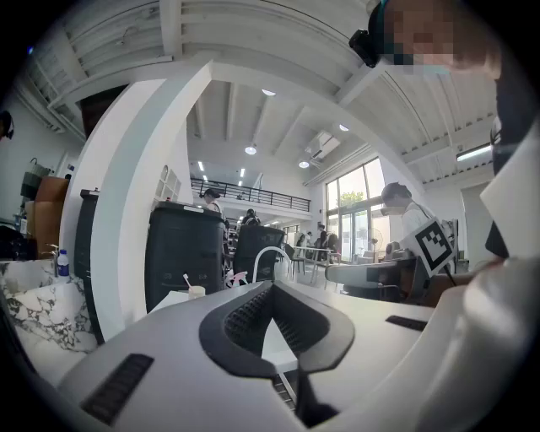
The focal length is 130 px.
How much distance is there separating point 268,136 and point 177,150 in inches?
187.09

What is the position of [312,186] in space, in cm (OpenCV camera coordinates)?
(254.0, -187.1, 736.3)

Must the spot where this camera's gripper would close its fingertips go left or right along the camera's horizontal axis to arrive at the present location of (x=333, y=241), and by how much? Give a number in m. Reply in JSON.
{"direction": "right", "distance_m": 2.803}

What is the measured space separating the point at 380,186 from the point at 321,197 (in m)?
3.117

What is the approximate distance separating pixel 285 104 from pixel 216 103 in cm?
286.1

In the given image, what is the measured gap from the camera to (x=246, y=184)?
6.899 metres

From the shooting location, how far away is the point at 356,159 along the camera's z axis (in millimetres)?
4652

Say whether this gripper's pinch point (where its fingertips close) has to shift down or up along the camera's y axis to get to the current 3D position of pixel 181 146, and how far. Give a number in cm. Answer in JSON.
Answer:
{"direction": "up", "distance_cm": 162.5}

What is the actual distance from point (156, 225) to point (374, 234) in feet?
18.597

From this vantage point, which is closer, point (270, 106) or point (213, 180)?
point (270, 106)

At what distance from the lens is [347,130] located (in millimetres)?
3925

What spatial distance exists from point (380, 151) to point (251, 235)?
240.6 cm

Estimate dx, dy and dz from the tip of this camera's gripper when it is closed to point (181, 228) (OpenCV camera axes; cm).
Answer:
(-59.1, 2.1, 62.8)

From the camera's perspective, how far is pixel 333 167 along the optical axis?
5.516m

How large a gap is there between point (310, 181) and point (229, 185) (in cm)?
453.1

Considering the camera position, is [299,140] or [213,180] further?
[213,180]

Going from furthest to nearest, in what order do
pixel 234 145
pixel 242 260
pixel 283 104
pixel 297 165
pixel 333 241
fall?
pixel 297 165 > pixel 234 145 > pixel 333 241 > pixel 283 104 > pixel 242 260

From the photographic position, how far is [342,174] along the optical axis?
5737 millimetres

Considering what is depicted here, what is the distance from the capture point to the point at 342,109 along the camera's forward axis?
3.635ft

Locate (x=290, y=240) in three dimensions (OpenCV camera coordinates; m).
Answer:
(1.116, 1.284, 6.936)

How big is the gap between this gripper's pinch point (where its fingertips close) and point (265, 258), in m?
1.259

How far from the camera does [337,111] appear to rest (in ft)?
3.835

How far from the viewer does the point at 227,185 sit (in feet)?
20.973

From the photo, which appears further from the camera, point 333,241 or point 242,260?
point 333,241

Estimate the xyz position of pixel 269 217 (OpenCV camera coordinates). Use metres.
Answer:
(-0.052, 0.018, 6.962)

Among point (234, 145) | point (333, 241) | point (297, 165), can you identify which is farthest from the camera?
point (297, 165)

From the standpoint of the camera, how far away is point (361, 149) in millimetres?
4115
